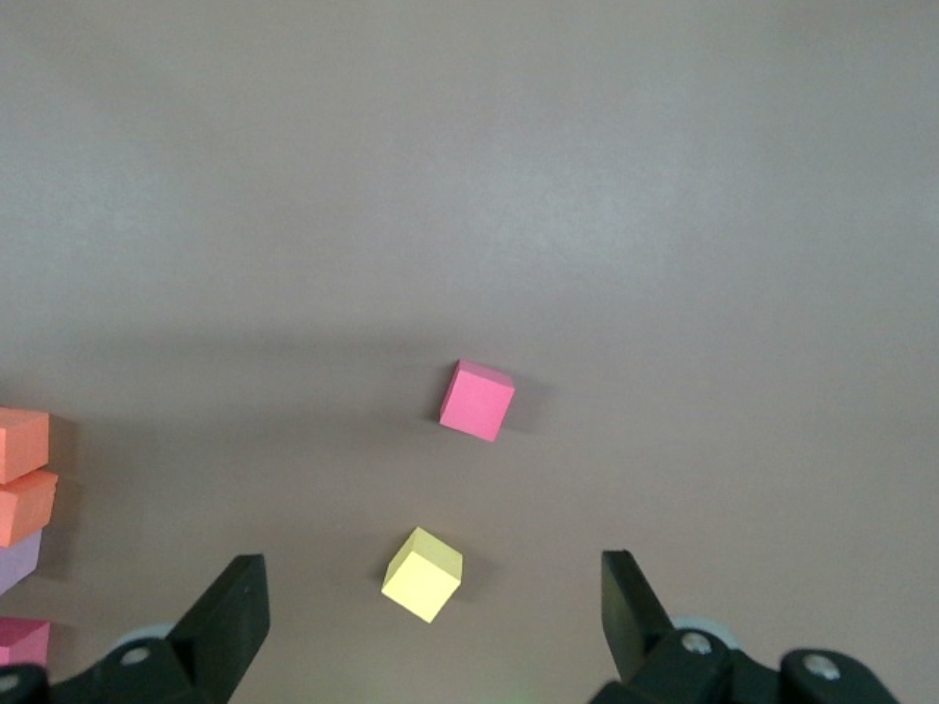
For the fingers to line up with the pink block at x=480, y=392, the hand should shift 0.9 inches to the right.
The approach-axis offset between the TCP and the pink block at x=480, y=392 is 15.9 inches.
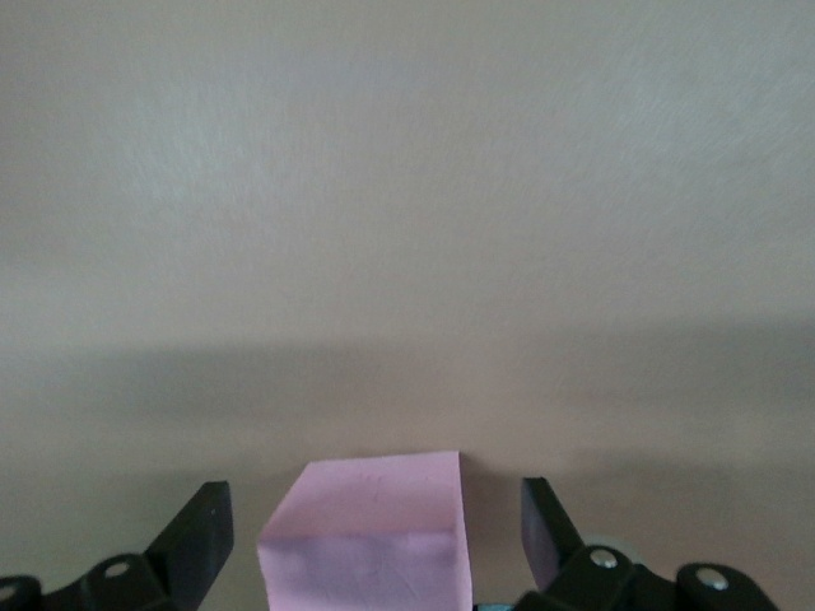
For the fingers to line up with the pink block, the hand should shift 0.1 inches to the left.
